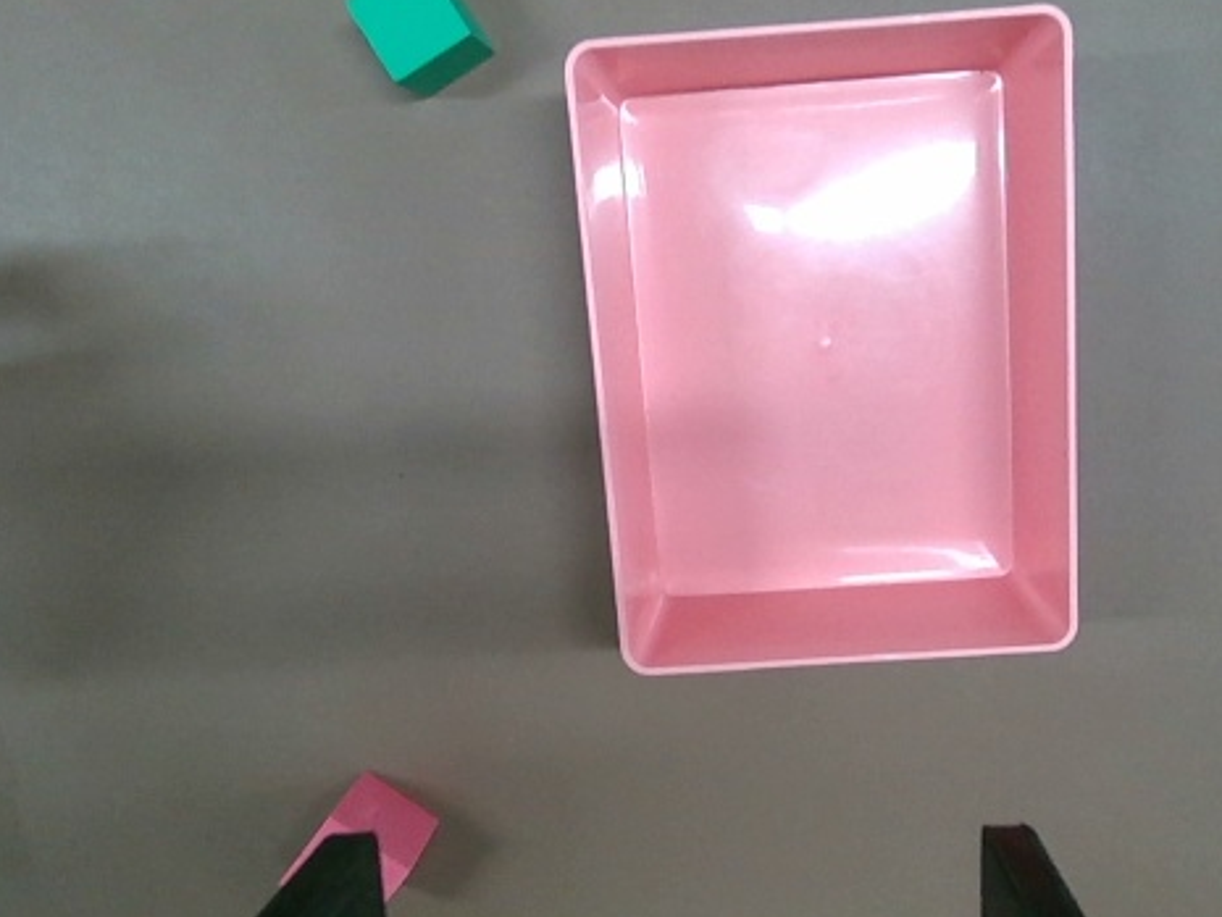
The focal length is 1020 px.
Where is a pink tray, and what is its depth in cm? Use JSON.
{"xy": [829, 206], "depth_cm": 57.9}
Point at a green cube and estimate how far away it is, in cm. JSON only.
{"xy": [424, 35], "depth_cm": 52.0}
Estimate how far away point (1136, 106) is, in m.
0.561
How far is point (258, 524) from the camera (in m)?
0.628
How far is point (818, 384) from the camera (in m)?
0.602
